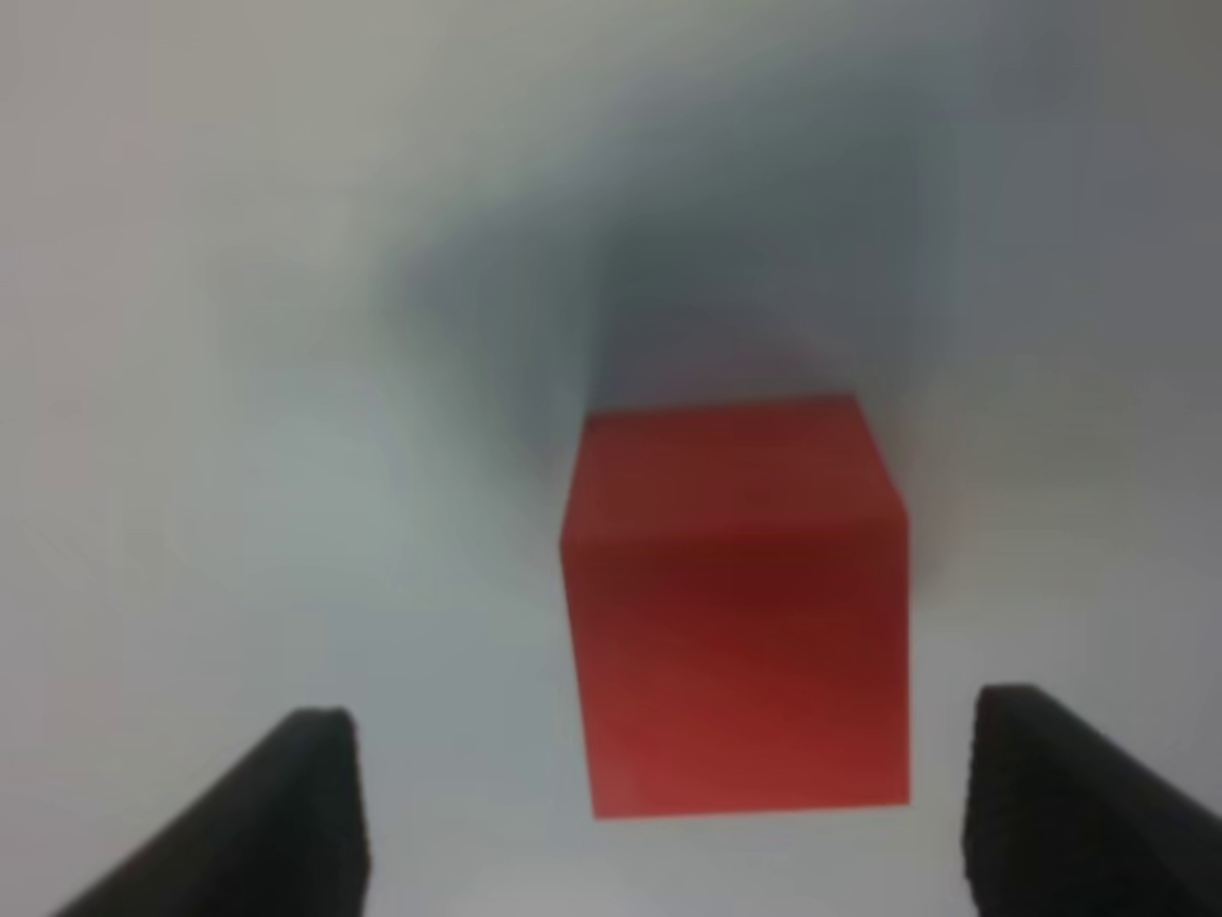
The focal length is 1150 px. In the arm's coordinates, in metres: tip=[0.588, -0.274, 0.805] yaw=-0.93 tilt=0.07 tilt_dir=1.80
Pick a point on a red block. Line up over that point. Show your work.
Red block: at (737, 612)
Where the gripper would land: (654, 680)
Offset right in the image ~ 0.009 m
Offset up in the image ~ 0.009 m
Image right, in the arm's axes = (cos(yaw), sin(yaw)) = (cos(-0.93), sin(-0.93)) = (0.598, -0.802)
Image up, in the arm's axes = (-sin(yaw), cos(yaw)) = (0.802, 0.598)
Move = offset right * image right + offset up * image up = 0.009 * (0.598, -0.802) + 0.009 * (0.802, 0.598) = (0.013, -0.002) m
Target = tip + move = (0.588, -0.274) + (0.013, -0.002) = (0.601, -0.276) m
Length of the move = sqrt(0.013**2 + (-0.002)**2) = 0.013 m
Lined up already (within 0.02 m)? 0.013 < 0.02, so yes
